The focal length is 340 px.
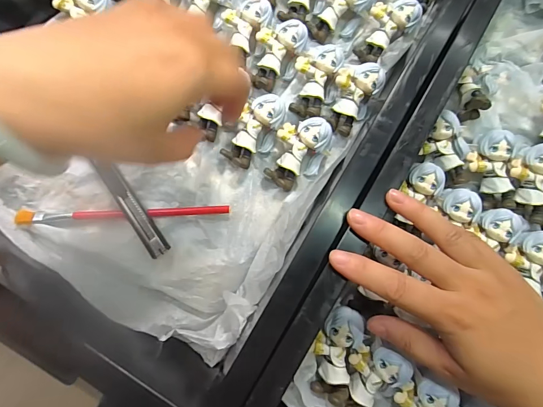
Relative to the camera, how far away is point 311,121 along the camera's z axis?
0.864 ft

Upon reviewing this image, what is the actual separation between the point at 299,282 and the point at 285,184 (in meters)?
0.08

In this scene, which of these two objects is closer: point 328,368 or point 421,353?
point 421,353

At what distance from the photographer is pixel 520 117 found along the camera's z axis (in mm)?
288

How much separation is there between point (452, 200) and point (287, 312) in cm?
15.2

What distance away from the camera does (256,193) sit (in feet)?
0.93

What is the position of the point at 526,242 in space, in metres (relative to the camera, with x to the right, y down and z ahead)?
(0.194, 0.029, 0.259)

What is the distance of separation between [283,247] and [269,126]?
0.09m

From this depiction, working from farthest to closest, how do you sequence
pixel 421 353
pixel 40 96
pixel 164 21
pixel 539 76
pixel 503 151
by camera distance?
pixel 539 76
pixel 503 151
pixel 421 353
pixel 164 21
pixel 40 96

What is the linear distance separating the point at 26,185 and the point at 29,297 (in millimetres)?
88

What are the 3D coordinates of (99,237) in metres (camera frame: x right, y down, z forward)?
(-0.134, 0.026, 0.272)

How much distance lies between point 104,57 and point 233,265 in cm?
17.1

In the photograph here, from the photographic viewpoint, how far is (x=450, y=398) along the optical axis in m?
0.23

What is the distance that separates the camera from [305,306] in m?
0.21

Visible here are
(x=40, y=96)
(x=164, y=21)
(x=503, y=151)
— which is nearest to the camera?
(x=40, y=96)

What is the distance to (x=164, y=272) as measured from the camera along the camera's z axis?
26.3 centimetres

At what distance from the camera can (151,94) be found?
0.15m

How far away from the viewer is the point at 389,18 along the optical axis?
27.2 centimetres

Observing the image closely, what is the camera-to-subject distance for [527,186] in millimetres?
268

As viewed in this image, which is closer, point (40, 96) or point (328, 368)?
point (40, 96)

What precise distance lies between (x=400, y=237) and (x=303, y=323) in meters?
0.08

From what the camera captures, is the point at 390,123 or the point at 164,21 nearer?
the point at 164,21

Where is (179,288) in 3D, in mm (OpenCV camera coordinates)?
(-68, 63, 263)
